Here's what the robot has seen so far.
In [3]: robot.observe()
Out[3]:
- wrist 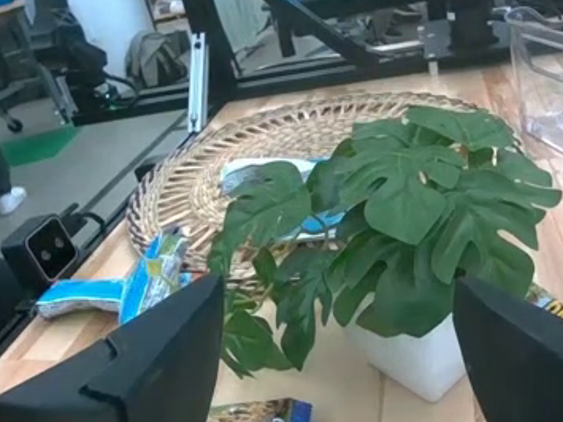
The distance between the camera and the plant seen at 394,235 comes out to 7 inches.
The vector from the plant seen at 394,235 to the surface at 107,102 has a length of 32 inches.
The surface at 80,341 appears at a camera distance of 15 inches.
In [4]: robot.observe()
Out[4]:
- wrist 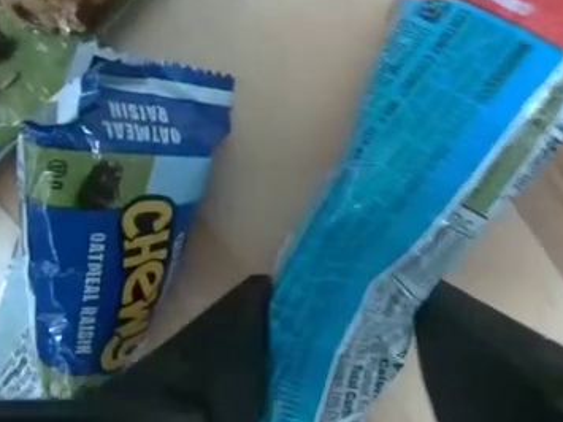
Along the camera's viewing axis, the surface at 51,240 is 3 inches out.
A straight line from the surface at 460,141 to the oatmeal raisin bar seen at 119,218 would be 2 inches long.
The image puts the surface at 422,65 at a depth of 3 inches.
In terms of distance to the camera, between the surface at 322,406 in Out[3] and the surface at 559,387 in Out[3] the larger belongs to the surface at 322,406 in Out[3].
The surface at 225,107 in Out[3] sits 31 inches from the camera.
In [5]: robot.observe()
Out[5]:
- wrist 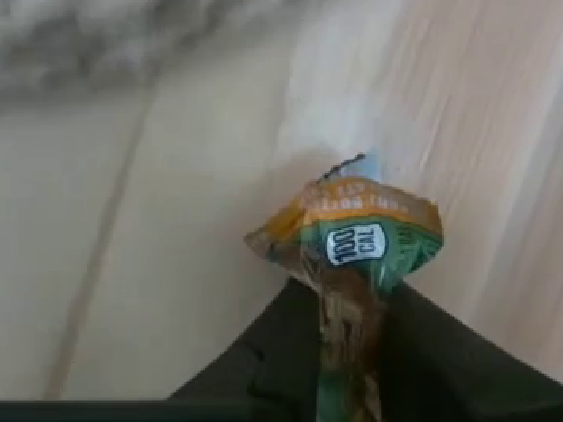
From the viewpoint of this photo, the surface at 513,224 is 5 inches away.
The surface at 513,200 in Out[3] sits 8 inches from the camera.
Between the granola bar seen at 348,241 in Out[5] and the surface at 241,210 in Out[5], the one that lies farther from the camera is the surface at 241,210 in Out[5].
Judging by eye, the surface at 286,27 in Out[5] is 5 inches from the camera.
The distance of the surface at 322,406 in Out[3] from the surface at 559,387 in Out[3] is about 9 inches.
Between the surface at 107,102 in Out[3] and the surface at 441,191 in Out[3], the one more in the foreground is the surface at 441,191 in Out[3].
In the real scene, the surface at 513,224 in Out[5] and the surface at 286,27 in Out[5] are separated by 3 inches, point to point.
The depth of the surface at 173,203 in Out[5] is 5 inches.
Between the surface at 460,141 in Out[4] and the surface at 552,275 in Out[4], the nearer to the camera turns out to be the surface at 460,141 in Out[4].
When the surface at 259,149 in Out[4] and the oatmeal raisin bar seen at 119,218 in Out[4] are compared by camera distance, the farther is the surface at 259,149 in Out[4].
